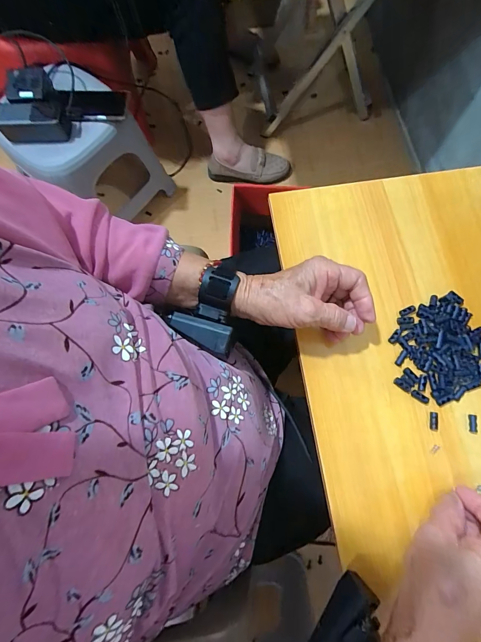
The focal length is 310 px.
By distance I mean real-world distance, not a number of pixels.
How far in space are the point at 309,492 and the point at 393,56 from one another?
3.375ft

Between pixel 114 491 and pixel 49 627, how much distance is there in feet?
0.229

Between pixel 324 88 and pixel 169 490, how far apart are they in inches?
51.59

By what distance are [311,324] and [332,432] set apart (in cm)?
13.3

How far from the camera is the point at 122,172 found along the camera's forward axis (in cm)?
100.8

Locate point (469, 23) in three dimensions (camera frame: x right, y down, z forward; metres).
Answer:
(0.508, -0.660, 0.651)

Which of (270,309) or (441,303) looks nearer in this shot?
(270,309)

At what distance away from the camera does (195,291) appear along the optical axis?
0.331 m

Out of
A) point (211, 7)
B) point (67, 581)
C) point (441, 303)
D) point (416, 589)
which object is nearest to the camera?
point (67, 581)

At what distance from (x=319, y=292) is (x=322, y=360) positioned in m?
0.091

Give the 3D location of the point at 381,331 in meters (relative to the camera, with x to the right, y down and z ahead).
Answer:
(0.167, 0.012, 0.364)

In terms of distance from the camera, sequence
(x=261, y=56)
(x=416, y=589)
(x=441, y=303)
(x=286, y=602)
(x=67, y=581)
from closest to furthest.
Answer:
1. (x=67, y=581)
2. (x=416, y=589)
3. (x=441, y=303)
4. (x=286, y=602)
5. (x=261, y=56)

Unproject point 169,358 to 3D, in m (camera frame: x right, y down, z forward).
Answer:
(-0.063, 0.033, 0.282)

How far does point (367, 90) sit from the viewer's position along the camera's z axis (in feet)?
2.984

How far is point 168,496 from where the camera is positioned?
23.7cm

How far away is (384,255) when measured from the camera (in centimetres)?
38.0

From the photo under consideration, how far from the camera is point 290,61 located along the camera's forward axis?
3.776 ft

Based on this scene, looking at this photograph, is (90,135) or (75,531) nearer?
(75,531)

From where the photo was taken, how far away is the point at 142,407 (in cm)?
24.9

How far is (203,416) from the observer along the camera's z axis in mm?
285

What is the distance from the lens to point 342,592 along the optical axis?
0.291 m

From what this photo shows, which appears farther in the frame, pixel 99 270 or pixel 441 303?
pixel 441 303
